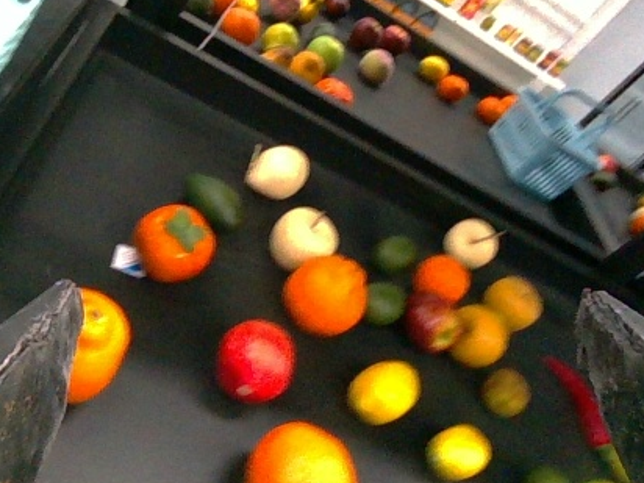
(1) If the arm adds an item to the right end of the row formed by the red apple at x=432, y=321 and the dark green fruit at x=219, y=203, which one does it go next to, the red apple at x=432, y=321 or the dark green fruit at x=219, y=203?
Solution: the red apple
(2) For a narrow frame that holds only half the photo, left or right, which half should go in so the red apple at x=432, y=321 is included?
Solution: right
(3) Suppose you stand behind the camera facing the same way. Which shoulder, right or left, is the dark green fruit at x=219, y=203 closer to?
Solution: left
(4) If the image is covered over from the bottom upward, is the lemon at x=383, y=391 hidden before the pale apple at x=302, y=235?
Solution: yes
